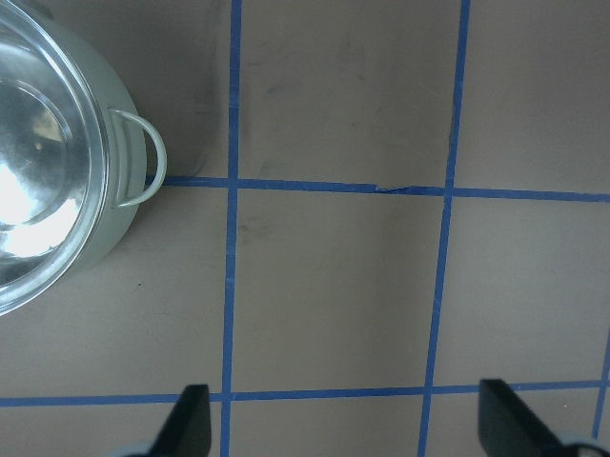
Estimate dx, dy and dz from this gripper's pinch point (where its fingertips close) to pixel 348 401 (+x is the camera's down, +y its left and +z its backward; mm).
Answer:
(147, -33, -357)

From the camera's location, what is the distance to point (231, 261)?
46.9cm

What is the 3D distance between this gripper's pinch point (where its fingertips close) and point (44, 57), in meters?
0.298

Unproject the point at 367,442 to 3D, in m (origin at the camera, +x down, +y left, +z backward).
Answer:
(0.261, -0.068, -0.529)

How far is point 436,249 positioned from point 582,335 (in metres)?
0.232

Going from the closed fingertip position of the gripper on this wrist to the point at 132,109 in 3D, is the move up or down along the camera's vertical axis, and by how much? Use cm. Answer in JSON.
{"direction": "up", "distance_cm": 16.1}

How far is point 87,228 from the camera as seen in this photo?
12.71 inches

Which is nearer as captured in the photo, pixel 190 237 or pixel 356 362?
pixel 190 237

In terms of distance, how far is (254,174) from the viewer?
0.458m

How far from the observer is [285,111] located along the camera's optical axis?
452 mm

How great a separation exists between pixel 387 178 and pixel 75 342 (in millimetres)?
372

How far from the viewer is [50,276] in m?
0.322

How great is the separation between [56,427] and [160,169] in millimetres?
335

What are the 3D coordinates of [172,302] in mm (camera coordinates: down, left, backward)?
(81, 146, -467)

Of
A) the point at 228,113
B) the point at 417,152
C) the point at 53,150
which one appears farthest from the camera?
the point at 417,152

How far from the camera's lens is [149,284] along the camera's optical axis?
46.0 centimetres

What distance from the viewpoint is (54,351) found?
456mm

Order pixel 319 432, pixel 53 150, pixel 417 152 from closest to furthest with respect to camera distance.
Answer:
1. pixel 53 150
2. pixel 417 152
3. pixel 319 432

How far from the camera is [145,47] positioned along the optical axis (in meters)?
0.422

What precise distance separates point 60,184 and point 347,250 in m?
0.287

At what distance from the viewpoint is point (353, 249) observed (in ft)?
1.597

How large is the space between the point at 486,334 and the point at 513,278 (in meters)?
0.075

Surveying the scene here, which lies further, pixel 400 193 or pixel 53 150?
pixel 400 193

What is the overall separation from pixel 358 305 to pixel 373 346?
5.4cm

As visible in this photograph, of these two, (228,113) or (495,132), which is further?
(495,132)

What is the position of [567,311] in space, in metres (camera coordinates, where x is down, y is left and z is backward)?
(0.106, -0.316, -0.541)

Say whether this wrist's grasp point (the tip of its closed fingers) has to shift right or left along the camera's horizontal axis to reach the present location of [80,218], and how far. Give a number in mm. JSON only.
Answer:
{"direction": "left", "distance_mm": 181}
